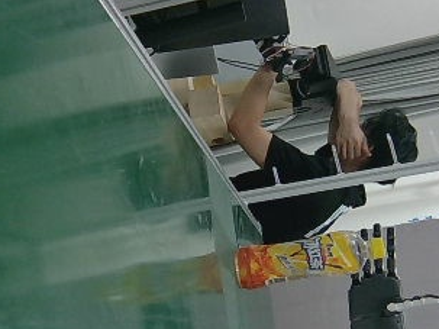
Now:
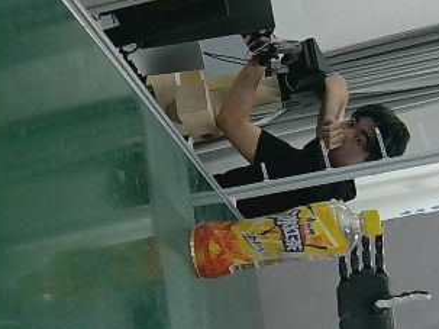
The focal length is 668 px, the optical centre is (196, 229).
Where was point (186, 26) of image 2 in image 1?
[204, 31]
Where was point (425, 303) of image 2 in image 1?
[436, 307]
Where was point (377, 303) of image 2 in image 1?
[388, 306]
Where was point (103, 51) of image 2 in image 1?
[135, 52]
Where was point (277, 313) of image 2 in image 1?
[287, 316]
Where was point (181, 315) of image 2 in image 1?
[200, 311]
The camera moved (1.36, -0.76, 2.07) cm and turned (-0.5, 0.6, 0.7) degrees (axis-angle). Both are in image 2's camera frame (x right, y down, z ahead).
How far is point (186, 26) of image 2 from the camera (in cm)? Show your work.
Match in image 1: (204, 31)
Lens distortion: small
With the camera's turn undone = (204, 31) rotated by (0.5, -0.6, -0.7) degrees = (195, 25)
Disparity in x = 195 - 186 = 9 px, too small to triangulate
Estimated depth ~ 124.7 cm
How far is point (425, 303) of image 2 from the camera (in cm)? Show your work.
Match in image 1: (436, 307)
Lens distortion: small
With the camera's turn undone = (436, 307) rotated by (0.5, -0.6, -0.7) degrees = (429, 298)
Disparity in y = 298 - 303 = -5 px, too small to triangulate
Estimated depth ~ 164.5 cm
